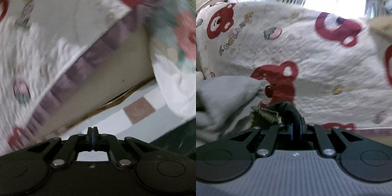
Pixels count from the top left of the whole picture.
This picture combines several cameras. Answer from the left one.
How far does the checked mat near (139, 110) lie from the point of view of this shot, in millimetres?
The checked mat near (139, 110) sits about 283mm away.
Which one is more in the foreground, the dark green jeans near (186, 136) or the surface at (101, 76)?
The dark green jeans near (186, 136) is nearer.
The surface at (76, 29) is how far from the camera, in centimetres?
Maybe 22.0cm.
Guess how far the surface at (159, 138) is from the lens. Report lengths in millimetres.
Roughly 195mm from the viewpoint.
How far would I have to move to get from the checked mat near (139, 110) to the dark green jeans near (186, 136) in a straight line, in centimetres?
About 14.5cm.
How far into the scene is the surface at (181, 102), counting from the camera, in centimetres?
Maybe 21.9cm.
